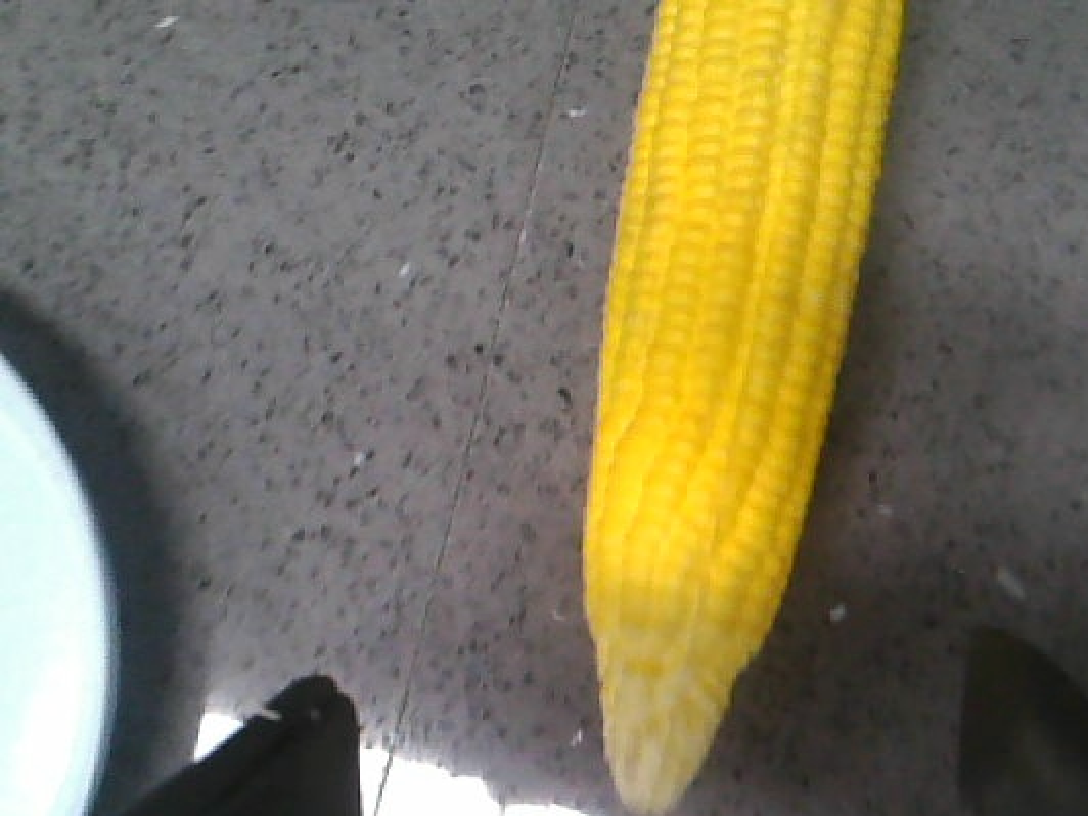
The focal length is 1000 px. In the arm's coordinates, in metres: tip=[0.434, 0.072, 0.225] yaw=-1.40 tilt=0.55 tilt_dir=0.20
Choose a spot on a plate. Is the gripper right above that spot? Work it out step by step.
Plate: pixel (56, 608)
Where the gripper would land: (678, 712)
Error right in the image ≈ -0.128 m
Error up in the image ≈ 0.022 m
Image right, in the arm's axes = (cos(yaw), sin(yaw)) = (cos(-1.40), sin(-1.40)) = (0.170, -0.985)
Image up, in the arm's axes = (-sin(yaw), cos(yaw)) = (0.985, 0.170)
Move = error right * image right + error up * image up = -0.128 * (0.170, -0.985) + 0.022 * (0.985, 0.170) = (0.000, 0.130) m
Target = tip + move = (0.434, 0.072) + (0.000, 0.130) = (0.434, 0.202) m
Distance to move = sqrt(0.000^2 + 0.130^2) = 0.130 m
Lined up (within 0.02 m)? 0.130 >= 0.02, so no
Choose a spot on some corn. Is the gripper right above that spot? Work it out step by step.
Corn: pixel (765, 101)
Where the gripper would land: (678, 712)
Error right in the image ≈ 0.019 m
Error up in the image ≈ 0.112 m
Image right, in the arm's axes = (cos(yaw), sin(yaw)) = (cos(-1.40), sin(-1.40)) = (0.170, -0.985)
Image up, in the arm's axes = (-sin(yaw), cos(yaw)) = (0.985, 0.170)
Move = error right * image right + error up * image up = 0.019 * (0.170, -0.985) + 0.112 * (0.985, 0.170) = (0.114, 0.000) m
Target = tip + move = (0.434, 0.072) + (0.114, 0.000) = (0.548, 0.072) m
Distance to move = sqrt(0.114^2 + 0.000^2) = 0.114 m
Lined up (within 0.02 m)? 0.114 >= 0.02, so no
